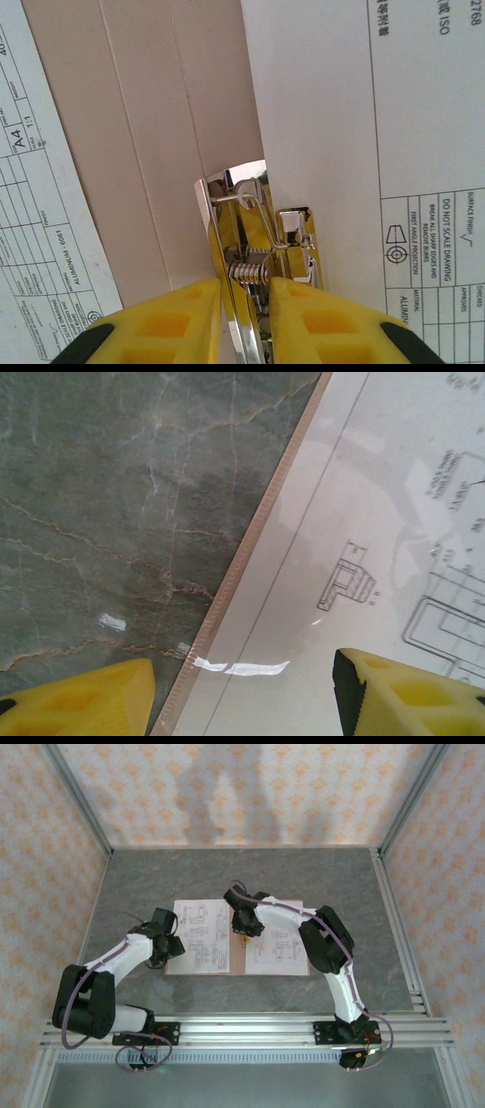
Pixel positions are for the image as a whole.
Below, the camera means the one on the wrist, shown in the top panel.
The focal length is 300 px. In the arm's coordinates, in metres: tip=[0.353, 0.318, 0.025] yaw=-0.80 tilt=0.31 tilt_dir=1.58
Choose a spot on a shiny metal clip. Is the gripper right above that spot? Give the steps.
Shiny metal clip: at (254, 243)
Going straight down, the gripper lands at: (246, 290)
Error right in the image: about 0.002 m
Error up in the image: about 0.015 m
Image right, in the arm's axes = (cos(yaw), sin(yaw)) = (cos(-0.80), sin(-0.80)) = (0.697, -0.717)
Image up, in the arm's axes = (-sin(yaw), cos(yaw)) = (0.717, 0.697)
Move = error right * image right + error up * image up = 0.002 * (0.697, -0.717) + 0.015 * (0.717, 0.697) = (0.012, 0.009) m
New position = tip + move = (0.353, 0.318) + (0.012, 0.009) = (0.365, 0.327) m
Distance to move = sqrt(0.012^2 + 0.009^2) = 0.015 m
Lined up (within 0.02 m)? 0.015 < 0.02, so yes
